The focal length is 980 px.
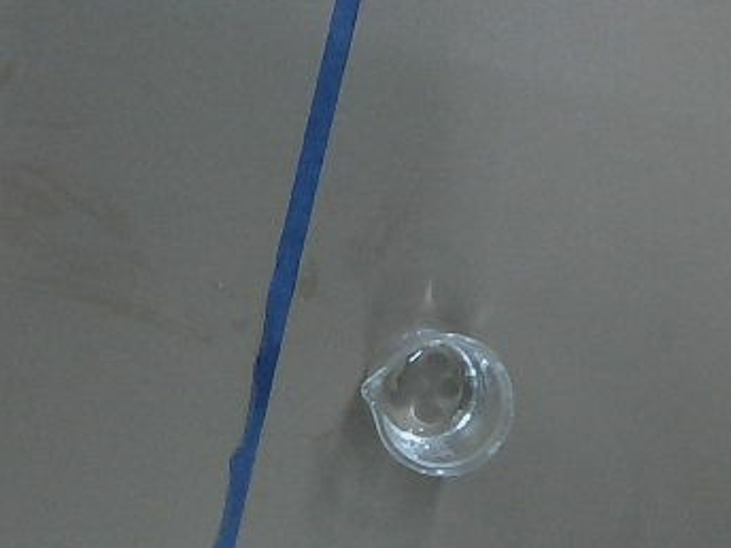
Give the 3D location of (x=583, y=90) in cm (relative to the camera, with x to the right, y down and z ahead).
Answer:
(9.3, -7.8, 41.1)

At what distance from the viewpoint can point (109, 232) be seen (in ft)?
1.300

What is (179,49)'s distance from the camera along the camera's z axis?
15.62 inches

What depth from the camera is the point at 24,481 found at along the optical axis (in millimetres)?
396

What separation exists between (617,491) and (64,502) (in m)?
0.223

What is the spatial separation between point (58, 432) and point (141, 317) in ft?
0.177

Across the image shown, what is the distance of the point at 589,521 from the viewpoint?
1.361 ft

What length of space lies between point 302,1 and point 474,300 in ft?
0.470

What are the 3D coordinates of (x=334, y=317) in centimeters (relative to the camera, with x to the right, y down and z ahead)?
(-1.2, 1.8, 40.4)

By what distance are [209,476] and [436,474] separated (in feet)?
0.299

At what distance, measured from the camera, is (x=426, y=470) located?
0.408 m

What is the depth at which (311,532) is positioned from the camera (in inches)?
15.96

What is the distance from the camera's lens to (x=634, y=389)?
0.415 metres

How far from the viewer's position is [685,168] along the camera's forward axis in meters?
0.416

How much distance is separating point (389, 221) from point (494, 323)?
0.199 feet

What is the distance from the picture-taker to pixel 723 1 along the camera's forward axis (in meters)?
0.415

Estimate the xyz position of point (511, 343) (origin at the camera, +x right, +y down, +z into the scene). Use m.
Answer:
(0.061, 0.029, 0.411)
